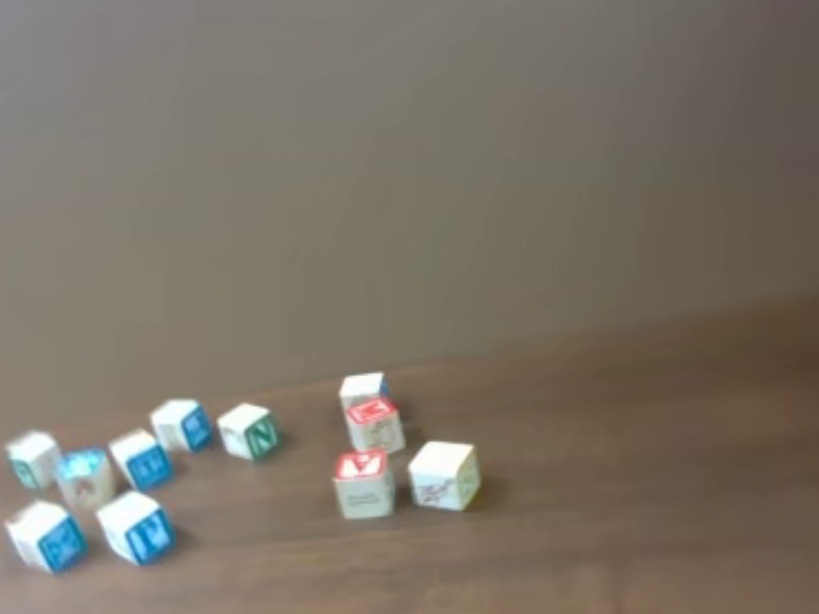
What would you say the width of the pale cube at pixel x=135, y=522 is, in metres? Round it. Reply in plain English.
Around 0.04 m, I'd say.
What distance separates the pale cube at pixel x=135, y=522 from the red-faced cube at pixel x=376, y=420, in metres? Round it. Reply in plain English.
Close to 0.17 m.
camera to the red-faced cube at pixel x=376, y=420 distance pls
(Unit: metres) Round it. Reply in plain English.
Roughly 0.49 m from the viewpoint.
